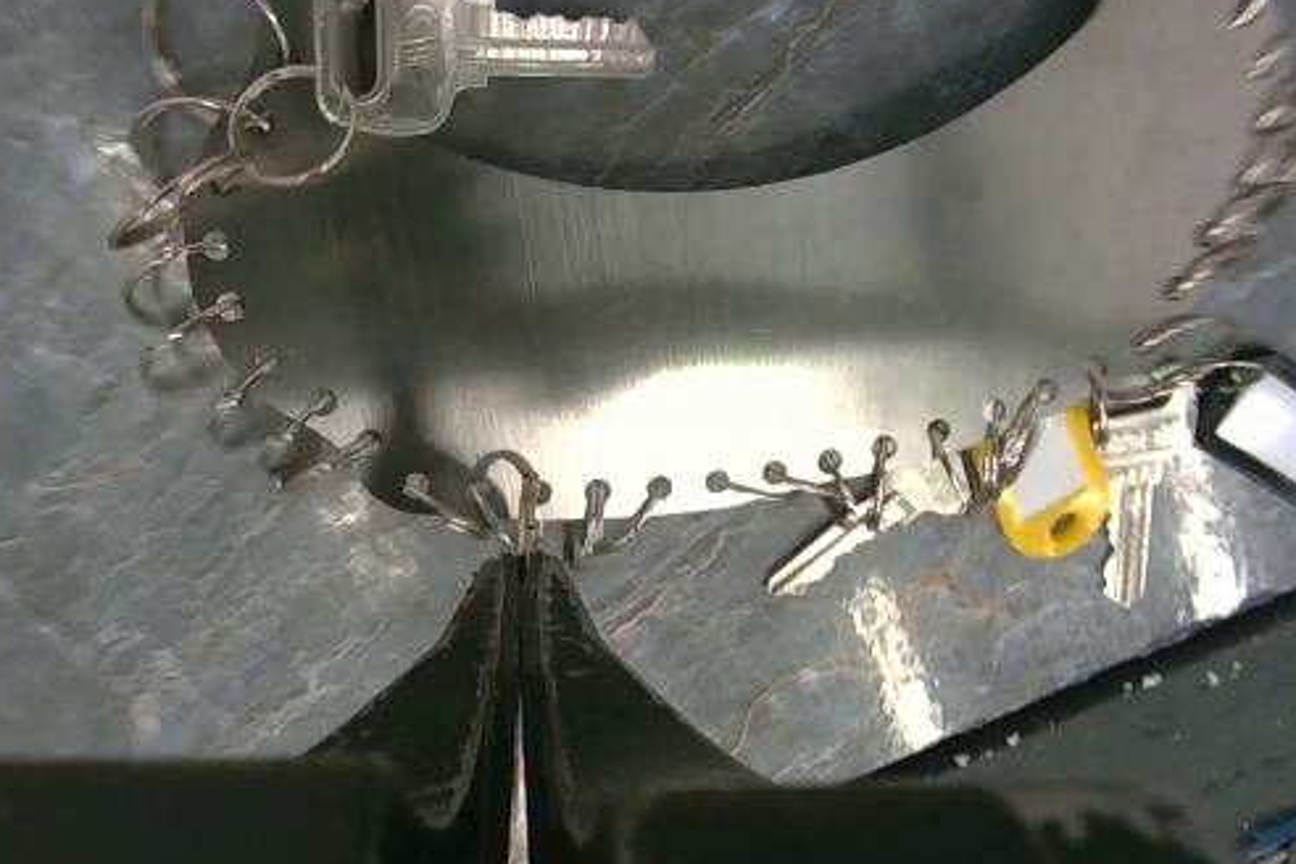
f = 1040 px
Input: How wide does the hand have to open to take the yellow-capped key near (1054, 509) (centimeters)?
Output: 2.2 cm
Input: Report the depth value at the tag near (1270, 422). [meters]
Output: 0.198 m
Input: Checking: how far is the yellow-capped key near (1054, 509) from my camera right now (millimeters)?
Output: 196 mm
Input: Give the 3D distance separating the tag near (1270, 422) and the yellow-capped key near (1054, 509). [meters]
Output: 0.047 m
